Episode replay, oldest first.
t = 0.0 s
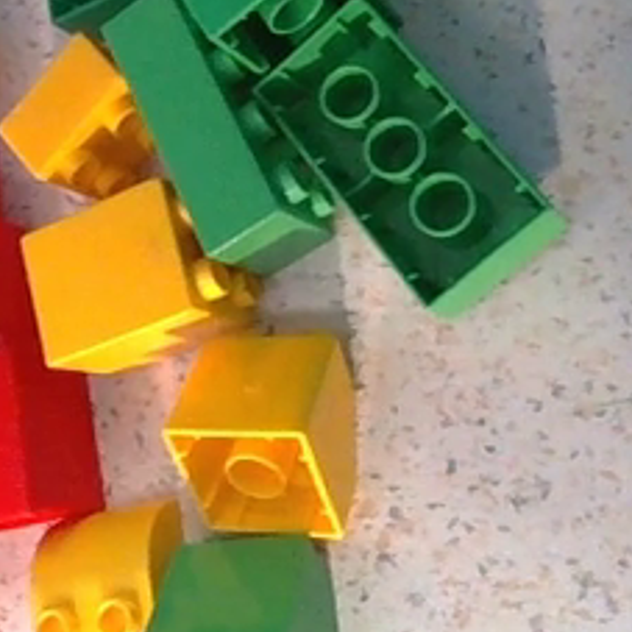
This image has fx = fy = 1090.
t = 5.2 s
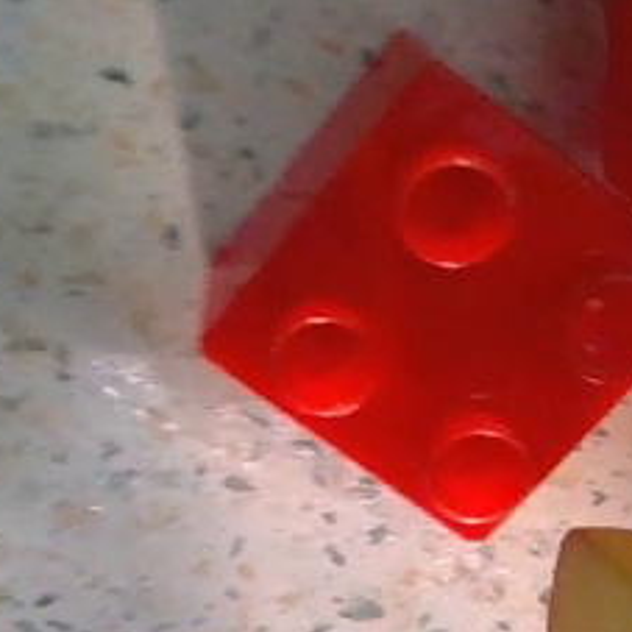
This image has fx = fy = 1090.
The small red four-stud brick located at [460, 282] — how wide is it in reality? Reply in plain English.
I'd estimate 0.030 m.
